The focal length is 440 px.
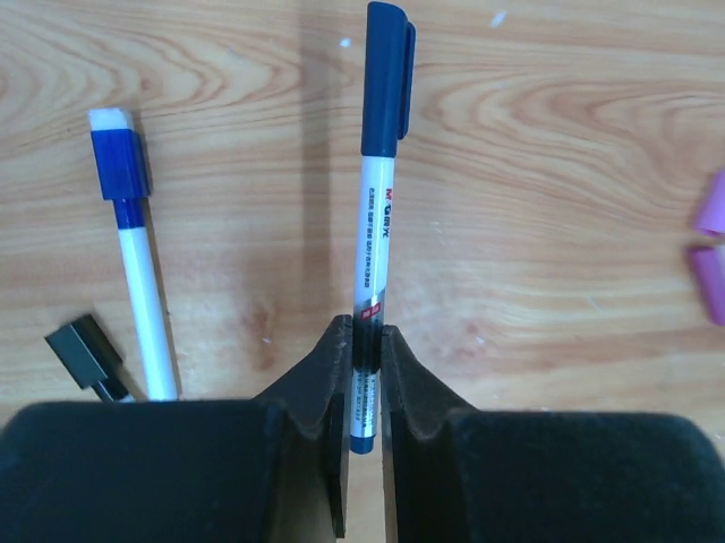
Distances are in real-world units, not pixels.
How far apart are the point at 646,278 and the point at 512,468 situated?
0.711 ft

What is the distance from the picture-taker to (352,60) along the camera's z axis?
170 mm

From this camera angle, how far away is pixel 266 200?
0.170 m

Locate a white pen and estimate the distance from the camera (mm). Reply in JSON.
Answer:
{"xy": [375, 238], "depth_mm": 134}

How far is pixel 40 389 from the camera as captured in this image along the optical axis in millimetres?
163

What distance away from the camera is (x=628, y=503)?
31 mm

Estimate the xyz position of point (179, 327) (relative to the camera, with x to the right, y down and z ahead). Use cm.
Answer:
(-7.3, 2.0, 17.0)

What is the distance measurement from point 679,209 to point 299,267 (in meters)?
0.181

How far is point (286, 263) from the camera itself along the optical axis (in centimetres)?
17.5

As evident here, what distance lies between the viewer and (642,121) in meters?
0.199

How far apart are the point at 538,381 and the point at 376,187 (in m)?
0.132

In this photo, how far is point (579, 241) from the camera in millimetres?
200

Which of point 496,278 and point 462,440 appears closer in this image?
point 462,440

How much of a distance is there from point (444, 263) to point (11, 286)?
6.43 inches

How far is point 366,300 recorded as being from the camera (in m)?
0.139

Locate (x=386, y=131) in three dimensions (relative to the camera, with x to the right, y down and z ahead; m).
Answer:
(0.005, -0.041, 0.126)

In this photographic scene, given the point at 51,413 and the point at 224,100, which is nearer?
the point at 51,413

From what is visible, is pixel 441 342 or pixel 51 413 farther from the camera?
pixel 441 342
